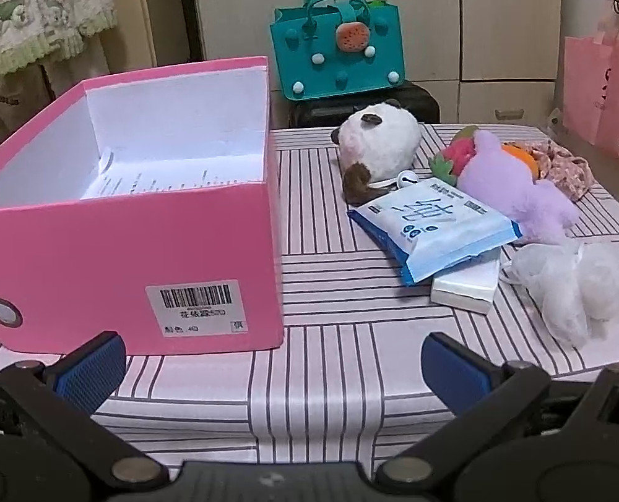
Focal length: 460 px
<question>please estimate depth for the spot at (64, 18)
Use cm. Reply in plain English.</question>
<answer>Around 90.1 cm.</answer>
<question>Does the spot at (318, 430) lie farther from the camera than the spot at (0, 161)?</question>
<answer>No</answer>
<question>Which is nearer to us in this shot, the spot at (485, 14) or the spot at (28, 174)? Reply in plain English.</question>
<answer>The spot at (28, 174), it seems.</answer>
